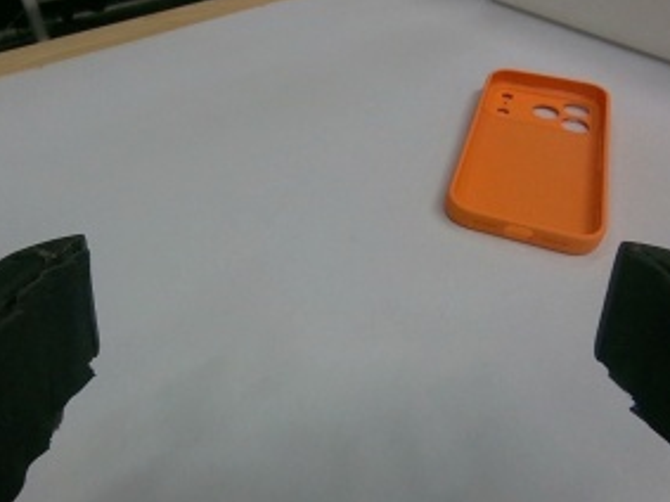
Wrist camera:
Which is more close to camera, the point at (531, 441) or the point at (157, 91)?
The point at (531, 441)
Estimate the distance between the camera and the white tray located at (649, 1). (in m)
0.381 m
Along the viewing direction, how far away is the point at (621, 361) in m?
0.087 m
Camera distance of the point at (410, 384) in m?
0.199 m
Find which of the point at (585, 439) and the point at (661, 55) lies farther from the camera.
The point at (661, 55)
